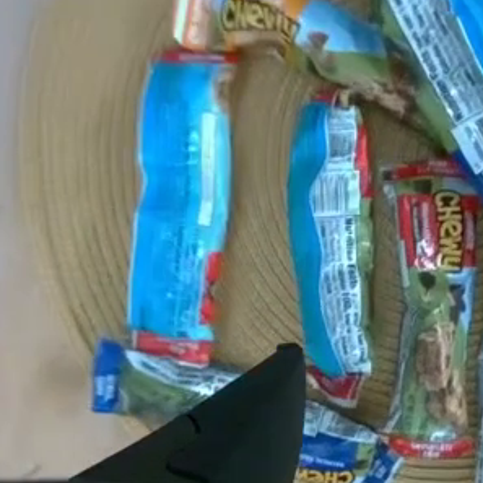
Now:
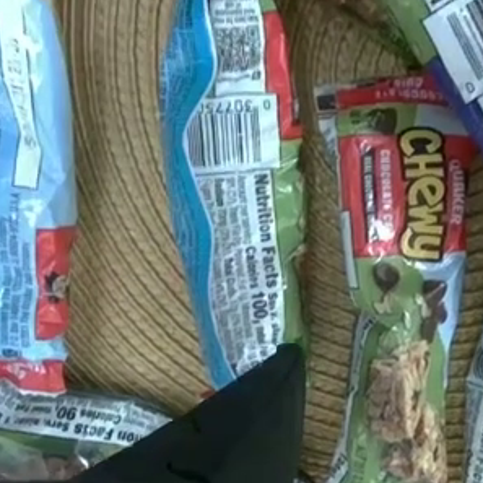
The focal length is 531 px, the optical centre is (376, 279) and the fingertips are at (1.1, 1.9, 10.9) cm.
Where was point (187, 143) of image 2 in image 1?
[308, 199]
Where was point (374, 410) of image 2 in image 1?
[421, 367]
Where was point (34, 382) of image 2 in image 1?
[190, 357]
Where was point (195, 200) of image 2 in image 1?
[312, 233]
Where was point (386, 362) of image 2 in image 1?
[429, 334]
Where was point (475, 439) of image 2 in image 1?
out of view
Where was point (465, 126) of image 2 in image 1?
[474, 188]
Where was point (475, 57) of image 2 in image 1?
[480, 150]
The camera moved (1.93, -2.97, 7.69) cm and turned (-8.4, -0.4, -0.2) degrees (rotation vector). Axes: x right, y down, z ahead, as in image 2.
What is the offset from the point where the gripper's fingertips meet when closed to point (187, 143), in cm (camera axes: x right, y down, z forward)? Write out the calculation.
Same point in image 1: (308, 199)
Lens distortion: small
Corrected for the turn = (308, 199) rotated by (8.4, 0.4, 0.2) degrees = (310, 117)
Disparity in x = 310 − 187 = 123 px
Pixels from centre = 310 − 376 = -66 px
Depth = (focal length × move right − pixels from centre × move ahead) / disparity = (531 × 1.93 − (-66) × 7.69) / 123 = (1024.83 − (-507.54)) / 123 = 1532.37 / 123 = 12.5 cm
Right of the camera = (x − centre x) × depth / focal length = (187 − 376) × 12.5 / 531 = -4.4 cm
Down from the camera = (y − centre y) × depth / focal length = (143 − 279) × 12.5 / 531 = -3.2 cm
From the fingertips = (right, down, depth) − fingertips = (-4.4, -3.2, 12.5) − (1.1, 1.9, 10.9) = (-5.5, -5.1, 1.6) cm
Between the fingers? no
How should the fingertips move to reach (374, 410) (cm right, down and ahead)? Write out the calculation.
Same point in image 1: (421, 367)
Lens distortion: small
Corrected for the turn = (421, 367) rotated by (8.4, 0.4, 0.2) degrees = (424, 289)
Disparity in y = 289 − 410 = -121 px
Pixels from centre = 289 − 279 = 10 px
Depth = (focal length × move down − pixels from centre × move ahead) / disparity = (531 × (-2.97) − 10 × 7.69) / (-121) = (-1577.07 − 76.9) / (-121) = -1653.97 / (-121) = 13.7 cm
Right of the camera = (x − centre x) × depth / focal length = (374 − 376) × 13.7 / 531 = -0.1 cm
Down from the camera = (y − centre y) × depth / focal length = (410 − 279) × 13.7 / 531 = 3.4 cm
From the fingertips = (right, down, depth) − fingertips = (-0.1, 3.4, 13.7) − (1.1, 1.9, 10.9) = (-1.2, 1.5, 2.8) cm
Between the fingers? no
